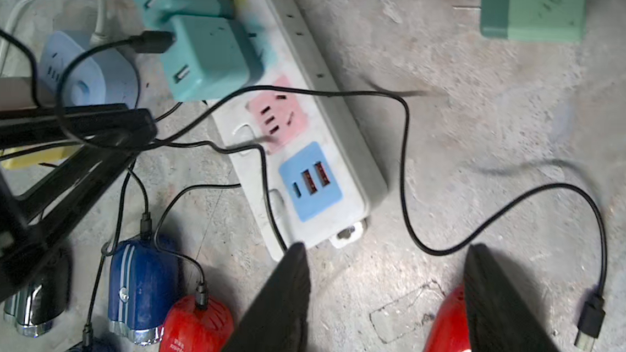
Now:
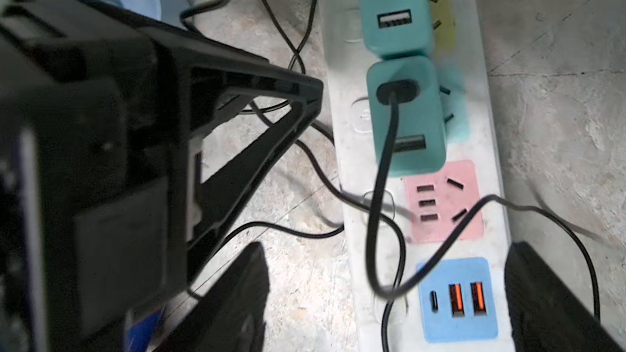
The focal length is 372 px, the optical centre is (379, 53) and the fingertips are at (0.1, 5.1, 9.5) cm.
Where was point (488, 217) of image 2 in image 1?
[307, 109]
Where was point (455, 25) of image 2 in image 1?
out of view
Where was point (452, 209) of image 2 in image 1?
[285, 116]
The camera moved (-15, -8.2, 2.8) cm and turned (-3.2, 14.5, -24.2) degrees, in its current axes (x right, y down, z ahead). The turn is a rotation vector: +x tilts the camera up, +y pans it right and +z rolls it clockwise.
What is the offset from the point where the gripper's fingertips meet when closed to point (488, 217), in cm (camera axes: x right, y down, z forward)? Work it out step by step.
Match in image 1: (307, 109)
Lens distortion: small
Corrected for the turn = (307, 109) rotated by (3.2, -14.5, 24.2) degrees = (191, 34)
Shift in x = 191 - 488 = -297 px
Pixels from centre = 191 - 379 = -188 px
Depth = (focal length * move right - pixels from centre * move ahead) / shift = (372 * (-15) - (-188) * 2.8) / (-297) = (-5580 - (-526.4)) / (-297) = -5053.6 / (-297) = 17.0 cm
Right of the camera: about 5.0 cm
Down from the camera: about 7.0 cm
Offset = (right, down, depth) - fingertips = (5.0, 7.0, 17.0) - (0.1, 5.1, 9.5) = (4.9, 1.9, 7.5) cm
Would the fingertips close on that exact spot? no
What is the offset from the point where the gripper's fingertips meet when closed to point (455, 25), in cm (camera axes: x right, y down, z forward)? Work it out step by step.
Match in image 1: out of view, so can't triangulate
Depth by eye: about 17.7 cm
Right of the camera = (x - centre x) * depth / focal length = (455 - 379) * 17.7 / 372 = 3.6 cm
Down from the camera = (y - centre y) * depth / focal length = (25 - 53) * 17.7 / 372 = -1.3 cm
Offset = (right, down, depth) - fingertips = (3.6, -1.3, 17.7) - (0.1, 5.1, 9.5) = (3.5, -6.4, 8.2) cm
Would the fingertips close on that exact spot? no
